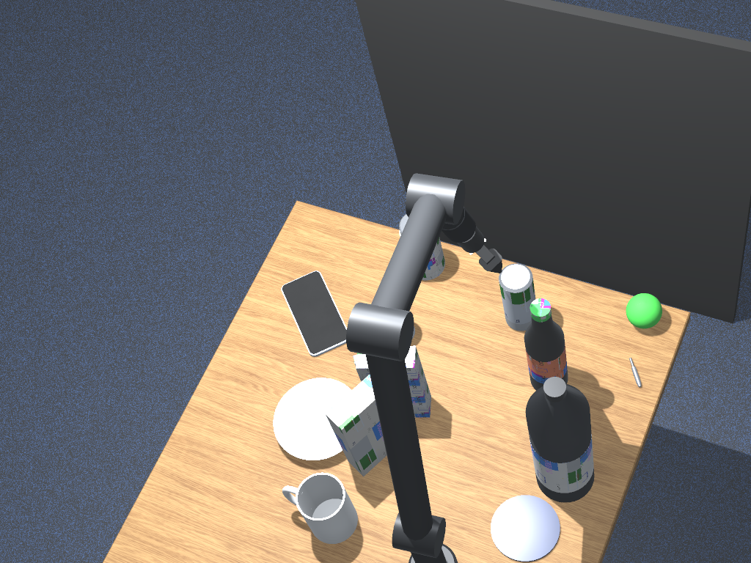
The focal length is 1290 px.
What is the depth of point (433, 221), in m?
1.545
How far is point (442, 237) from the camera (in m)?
2.975
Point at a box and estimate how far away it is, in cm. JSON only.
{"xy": [358, 427], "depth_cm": 190.9}
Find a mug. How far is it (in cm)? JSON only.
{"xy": [323, 503], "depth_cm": 201.2}
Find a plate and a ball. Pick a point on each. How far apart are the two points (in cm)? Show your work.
Plate: pixel (309, 418), depth ≈ 209.1 cm
Ball: pixel (644, 311), depth ≈ 203.1 cm
Difference in the image plane ≈ 55.8 cm
Depth difference = 209.1 − 203.1 = 6.0 cm
Straight-line distance = √(difference in the image plane² + depth difference²) = √(55.8² + 6.0²) = 56.1 cm
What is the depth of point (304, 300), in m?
2.201
